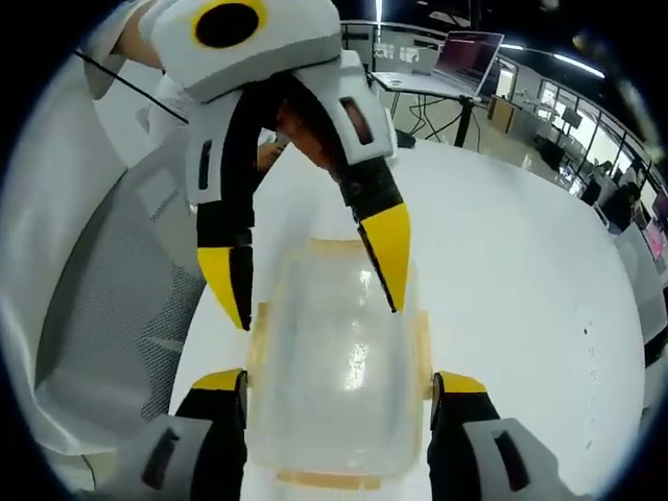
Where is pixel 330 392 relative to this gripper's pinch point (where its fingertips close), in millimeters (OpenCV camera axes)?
(-16, 60, 50)

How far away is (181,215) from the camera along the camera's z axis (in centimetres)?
25.9

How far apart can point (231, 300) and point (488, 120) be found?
5.041 m

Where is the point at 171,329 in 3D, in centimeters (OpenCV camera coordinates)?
(-21.7, 8.3, 22.5)

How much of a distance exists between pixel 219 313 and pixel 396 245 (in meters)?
0.217

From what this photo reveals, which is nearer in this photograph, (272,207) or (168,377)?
(168,377)

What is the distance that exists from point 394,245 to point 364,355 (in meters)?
0.142

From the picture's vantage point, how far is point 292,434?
15.4 centimetres

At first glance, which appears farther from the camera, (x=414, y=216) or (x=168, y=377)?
(x=414, y=216)

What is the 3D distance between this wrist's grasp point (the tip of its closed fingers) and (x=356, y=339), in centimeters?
8.1

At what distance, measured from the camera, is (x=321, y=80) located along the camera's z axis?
76mm

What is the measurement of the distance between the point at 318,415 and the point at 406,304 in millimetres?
144

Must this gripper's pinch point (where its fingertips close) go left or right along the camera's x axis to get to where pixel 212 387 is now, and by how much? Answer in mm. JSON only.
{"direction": "left", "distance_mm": 65}

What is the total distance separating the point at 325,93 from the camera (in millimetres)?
77

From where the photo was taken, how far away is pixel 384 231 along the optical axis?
0.089m

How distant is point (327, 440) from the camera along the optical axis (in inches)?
5.93

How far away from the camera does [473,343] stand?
0.633ft

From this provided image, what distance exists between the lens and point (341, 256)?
0.265 metres

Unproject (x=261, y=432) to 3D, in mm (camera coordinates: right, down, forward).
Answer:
(-69, 154, 154)

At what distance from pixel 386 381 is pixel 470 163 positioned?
1.651 feet

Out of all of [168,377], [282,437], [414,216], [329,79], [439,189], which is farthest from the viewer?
[439,189]

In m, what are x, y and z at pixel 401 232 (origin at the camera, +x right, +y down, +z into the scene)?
(0.028, -0.015, 0.089)

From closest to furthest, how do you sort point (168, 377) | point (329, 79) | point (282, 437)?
point (329, 79)
point (282, 437)
point (168, 377)

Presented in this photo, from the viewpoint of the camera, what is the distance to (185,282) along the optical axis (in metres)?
0.259

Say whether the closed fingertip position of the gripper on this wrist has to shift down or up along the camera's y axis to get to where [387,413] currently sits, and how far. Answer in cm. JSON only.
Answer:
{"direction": "down", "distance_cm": 7.8}

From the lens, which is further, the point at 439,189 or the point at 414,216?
the point at 439,189

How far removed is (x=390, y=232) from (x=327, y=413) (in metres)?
0.168
